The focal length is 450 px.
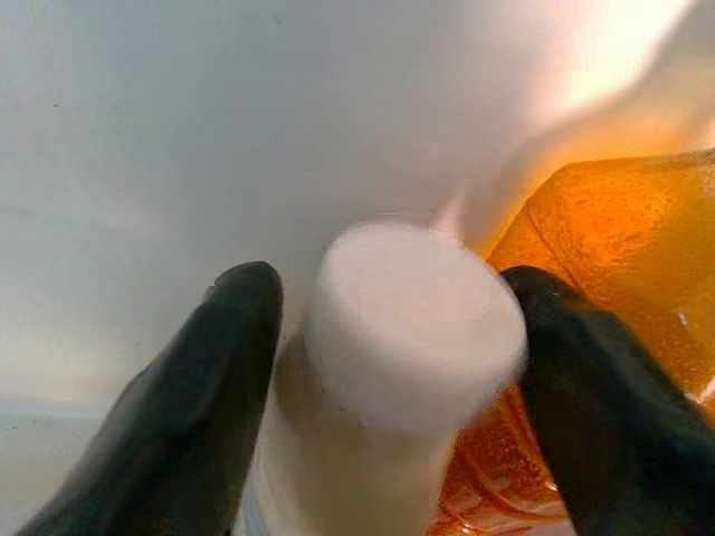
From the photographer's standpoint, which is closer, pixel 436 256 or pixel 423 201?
pixel 436 256

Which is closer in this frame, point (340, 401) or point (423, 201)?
point (340, 401)

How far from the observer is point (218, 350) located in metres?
0.065

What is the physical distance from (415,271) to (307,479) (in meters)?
0.043

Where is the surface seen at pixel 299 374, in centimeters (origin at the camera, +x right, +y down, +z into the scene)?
(-1.0, 1.9, 7.7)

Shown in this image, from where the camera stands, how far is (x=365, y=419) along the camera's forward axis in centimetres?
7.0

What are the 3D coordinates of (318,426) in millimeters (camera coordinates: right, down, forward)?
(-6, 27, 76)

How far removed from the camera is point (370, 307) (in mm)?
71

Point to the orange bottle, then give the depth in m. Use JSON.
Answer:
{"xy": [610, 290], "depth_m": 0.088}

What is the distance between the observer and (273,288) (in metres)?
0.085

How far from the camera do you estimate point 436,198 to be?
11.9 centimetres

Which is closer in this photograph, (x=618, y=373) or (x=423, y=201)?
(x=618, y=373)

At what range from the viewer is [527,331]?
8.1cm

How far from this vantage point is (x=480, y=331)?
74 mm

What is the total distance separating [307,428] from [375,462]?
1.3cm

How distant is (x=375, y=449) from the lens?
7.3 cm

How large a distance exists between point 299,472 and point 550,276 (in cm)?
6.1
